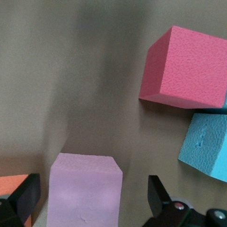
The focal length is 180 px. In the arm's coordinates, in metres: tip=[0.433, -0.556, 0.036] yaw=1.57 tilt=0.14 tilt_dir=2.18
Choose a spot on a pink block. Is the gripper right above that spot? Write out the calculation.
Pink block: at (85, 191)
Going straight down, the gripper lands at: (94, 184)
Error right in the picture ≈ -0.008 m
Error up in the picture ≈ 0.001 m
Picture right, in the arm's axes = (cos(yaw), sin(yaw)) = (cos(1.57), sin(1.57)) = (0.001, 1.000)
Picture up, in the arm's axes = (-sin(yaw), cos(yaw)) = (-1.000, 0.001)
Move = error right × picture right + error up × picture up = -0.008 × (0.001, 1.000) + 0.001 × (-1.000, 0.001) = (-0.001, -0.008) m
Goal = tip + move = (0.433, -0.556) + (-0.001, -0.008) = (0.432, -0.564) m
Length of the move = √((-0.001)² + (-0.008)²) = 0.008 m
Lined up (within 0.02 m)? 0.008 < 0.02, so yes
